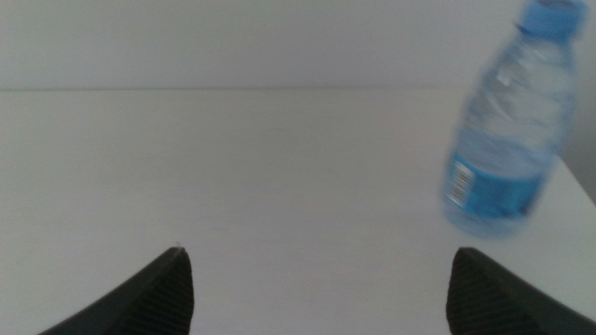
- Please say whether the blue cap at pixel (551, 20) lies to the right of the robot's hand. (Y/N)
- Y
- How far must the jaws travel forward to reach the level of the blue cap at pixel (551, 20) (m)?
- around 0.137 meters
